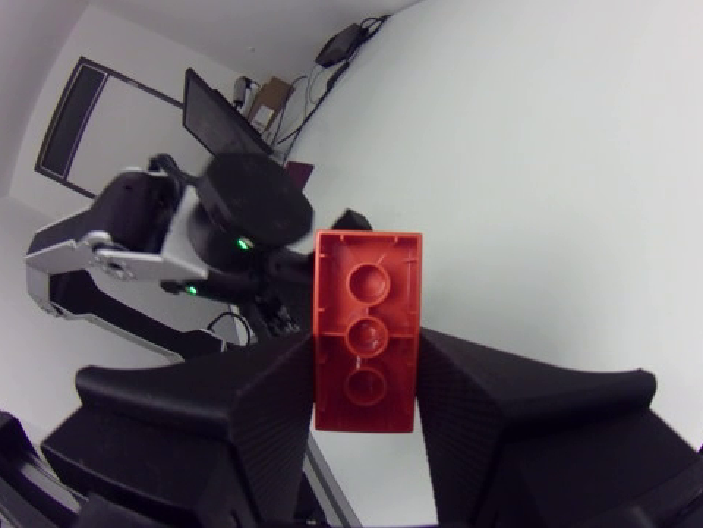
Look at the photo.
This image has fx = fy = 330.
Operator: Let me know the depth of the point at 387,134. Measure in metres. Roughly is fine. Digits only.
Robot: 0.54
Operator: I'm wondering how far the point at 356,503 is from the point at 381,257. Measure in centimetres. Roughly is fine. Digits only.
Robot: 34
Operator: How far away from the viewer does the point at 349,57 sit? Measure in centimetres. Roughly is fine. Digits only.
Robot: 90
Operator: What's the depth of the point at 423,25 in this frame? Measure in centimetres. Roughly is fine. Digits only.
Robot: 59
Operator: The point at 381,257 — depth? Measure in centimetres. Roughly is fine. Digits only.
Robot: 11
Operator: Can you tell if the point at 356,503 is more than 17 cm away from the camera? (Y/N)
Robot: Y
